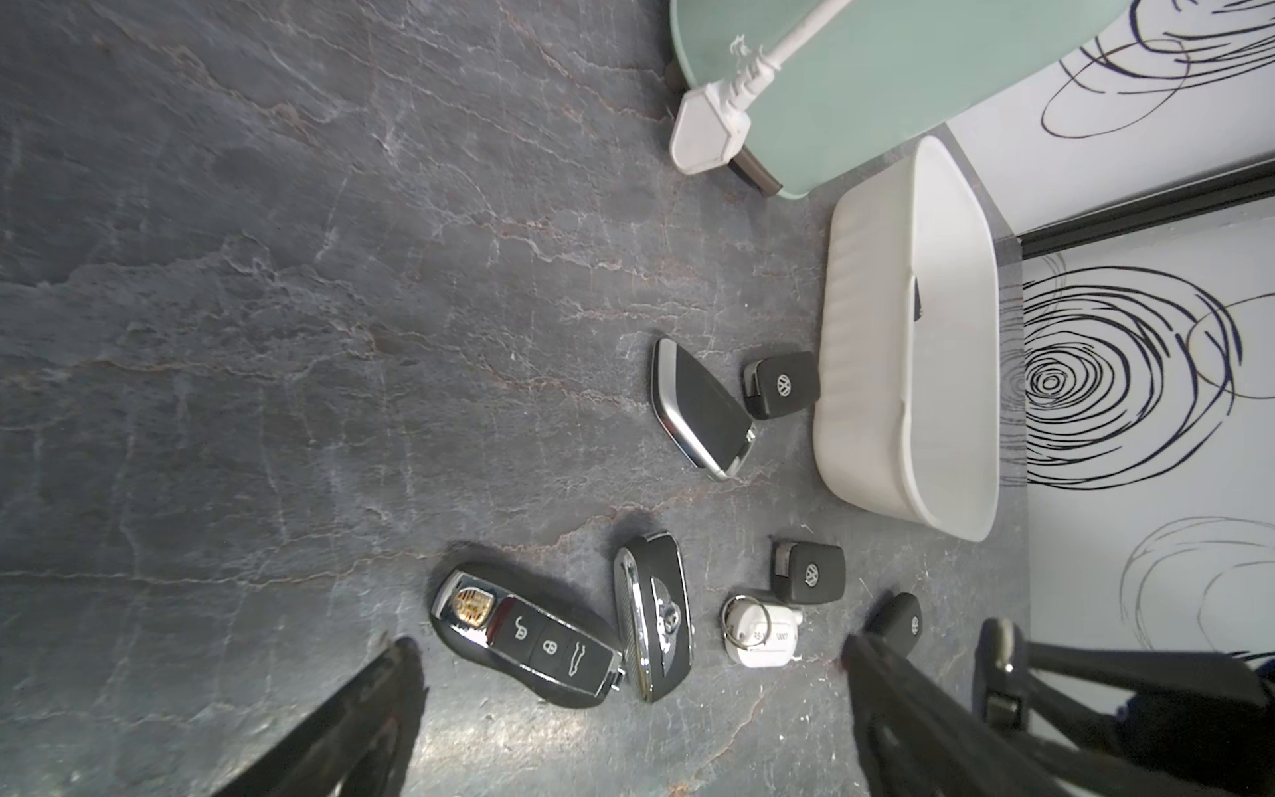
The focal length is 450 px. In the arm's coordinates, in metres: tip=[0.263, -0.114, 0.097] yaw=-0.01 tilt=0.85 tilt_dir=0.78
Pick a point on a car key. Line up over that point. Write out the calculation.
Car key: at (507, 626)
Where the gripper would land: (492, 573)
Offset right in the picture ≈ 0.004 m
Offset up in the picture ≈ -0.016 m
Picture right, in the arm's axes = (cos(yaw), sin(yaw)) = (cos(-0.01), sin(-0.01)) = (1.000, -0.010)
Picture up, in the arm's axes = (-sin(yaw), cos(yaw)) = (0.010, 1.000)
Move = offset right × picture right + offset up × picture up = 0.004 × (1.000, -0.010) + (-0.016) × (0.010, 1.000) = (0.004, -0.016) m
New position = tip + move = (0.263, -0.114) + (0.004, -0.016) = (0.267, -0.130) m
Length of the move = √(0.004² + (-0.016)²) = 0.016 m
Already lined up (within 0.02 m)? 0.016 < 0.02, so yes
